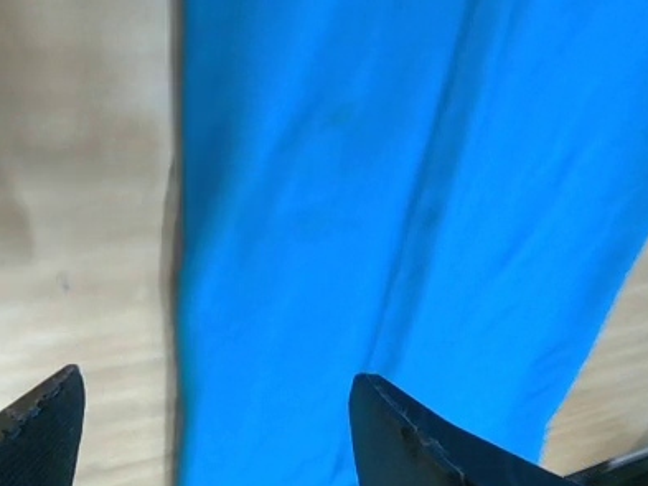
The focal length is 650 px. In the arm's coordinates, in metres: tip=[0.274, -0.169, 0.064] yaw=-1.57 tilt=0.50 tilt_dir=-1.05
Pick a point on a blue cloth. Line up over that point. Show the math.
Blue cloth: at (452, 102)
Spot straight below the gripper: (143, 262)
Offset right in the image ≈ 0.096 m
Offset up in the image ≈ 0.037 m
Image right, in the arm's axes = (cos(yaw), sin(yaw)) = (cos(-1.57), sin(-1.57)) = (0.001, -1.000)
Image up, in the arm's axes = (-sin(yaw), cos(yaw)) = (1.000, 0.001)
Move = offset right · image right + offset up · image up = 0.096 · (0.001, -1.000) + 0.037 · (1.000, 0.001) = (0.037, -0.096) m
New position = tip + move = (0.274, -0.169) + (0.037, -0.096) = (0.311, -0.265) m
Distance to move = √(0.037² + (-0.096)²) = 0.103 m
Lined up already (within 0.02 m)? 0.103 ≥ 0.02, so no
